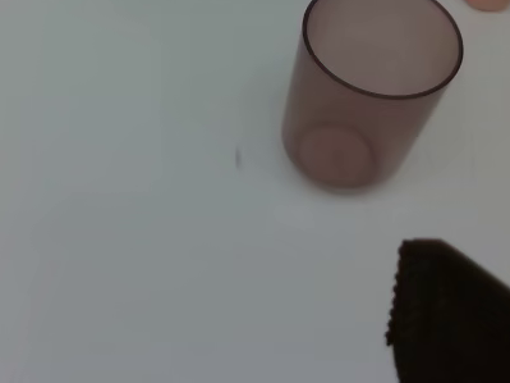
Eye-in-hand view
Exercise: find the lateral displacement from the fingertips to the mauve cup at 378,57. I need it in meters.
0.105 m to the right
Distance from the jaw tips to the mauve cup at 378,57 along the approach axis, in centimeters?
Around 24.8 cm
